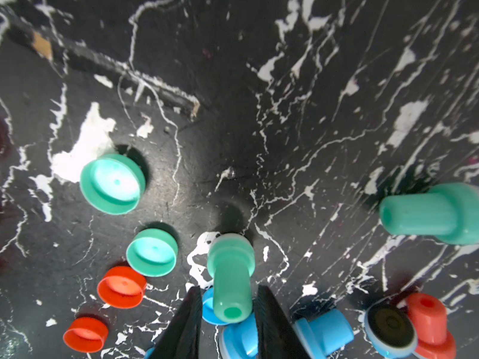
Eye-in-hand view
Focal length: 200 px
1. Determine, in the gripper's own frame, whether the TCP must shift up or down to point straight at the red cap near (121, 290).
Down.
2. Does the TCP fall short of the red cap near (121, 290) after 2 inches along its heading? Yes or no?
No.
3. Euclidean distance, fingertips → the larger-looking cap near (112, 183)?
3.0 inches.
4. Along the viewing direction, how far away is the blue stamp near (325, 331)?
5.0 inches.
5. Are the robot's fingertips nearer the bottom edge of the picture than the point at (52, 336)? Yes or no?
No.
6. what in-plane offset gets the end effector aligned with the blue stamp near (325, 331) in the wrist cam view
Right 2.3 inches, down 1.9 inches.
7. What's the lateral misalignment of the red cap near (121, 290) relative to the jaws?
Left 2.8 inches.
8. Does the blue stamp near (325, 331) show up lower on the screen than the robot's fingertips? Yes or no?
Yes.
